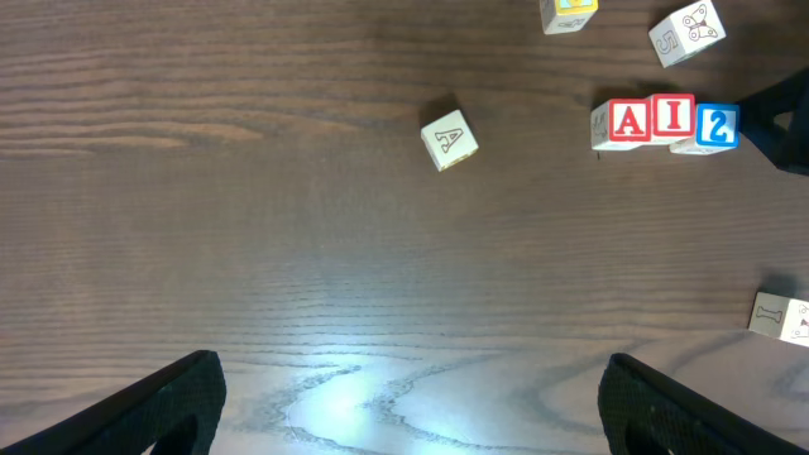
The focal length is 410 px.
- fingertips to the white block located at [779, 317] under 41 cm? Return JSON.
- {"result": true}
